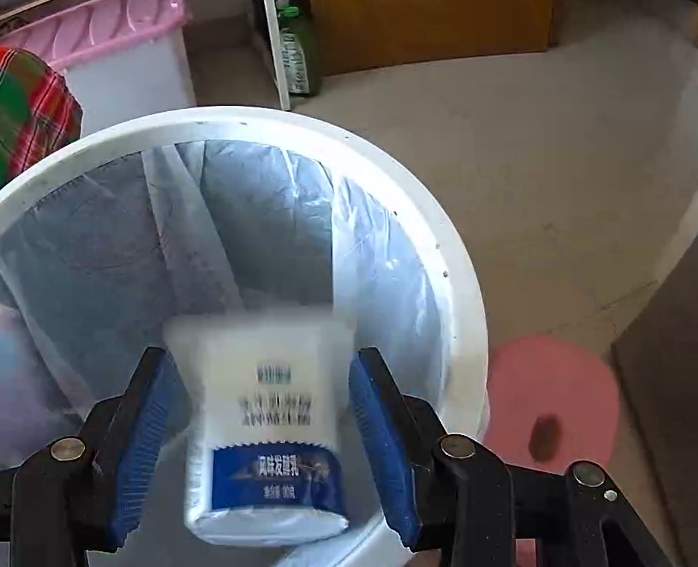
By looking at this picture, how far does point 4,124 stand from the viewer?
293mm

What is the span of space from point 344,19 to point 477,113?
0.406 m

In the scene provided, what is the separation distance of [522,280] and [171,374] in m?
0.769

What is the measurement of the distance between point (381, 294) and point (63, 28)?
103.1 cm

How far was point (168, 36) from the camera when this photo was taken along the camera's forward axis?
0.737 m

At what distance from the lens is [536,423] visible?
46.8 cm

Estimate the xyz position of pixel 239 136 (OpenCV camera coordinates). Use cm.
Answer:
(-5.4, -7.4, 21.7)

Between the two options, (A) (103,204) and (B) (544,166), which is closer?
(A) (103,204)

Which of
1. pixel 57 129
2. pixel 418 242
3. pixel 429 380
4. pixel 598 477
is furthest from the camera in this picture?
pixel 57 129

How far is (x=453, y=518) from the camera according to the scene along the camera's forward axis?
7.0 cm

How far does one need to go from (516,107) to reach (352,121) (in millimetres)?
448

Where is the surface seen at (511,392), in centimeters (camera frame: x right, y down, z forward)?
(18.6, 12.2, 48.5)

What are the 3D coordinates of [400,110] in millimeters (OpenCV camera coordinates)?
(135, -414, 1057)

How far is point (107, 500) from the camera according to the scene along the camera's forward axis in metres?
0.063

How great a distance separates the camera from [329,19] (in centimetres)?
100.5

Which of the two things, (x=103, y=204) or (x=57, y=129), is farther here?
(x=57, y=129)

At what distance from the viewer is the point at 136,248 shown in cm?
24.5

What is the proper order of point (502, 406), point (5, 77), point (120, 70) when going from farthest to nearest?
1. point (120, 70)
2. point (502, 406)
3. point (5, 77)

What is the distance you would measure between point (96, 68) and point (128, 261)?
0.717 meters

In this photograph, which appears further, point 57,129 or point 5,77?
point 57,129

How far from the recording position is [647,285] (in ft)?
2.573

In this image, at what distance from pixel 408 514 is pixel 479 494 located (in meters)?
0.012

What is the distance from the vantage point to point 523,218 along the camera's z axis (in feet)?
2.860
